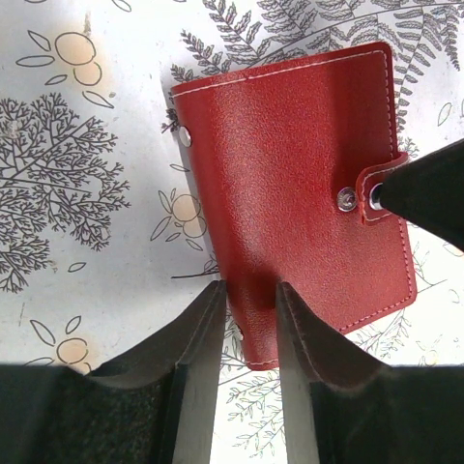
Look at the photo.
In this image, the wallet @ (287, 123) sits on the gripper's right.
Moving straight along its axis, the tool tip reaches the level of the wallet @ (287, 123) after 3.5 centimetres.
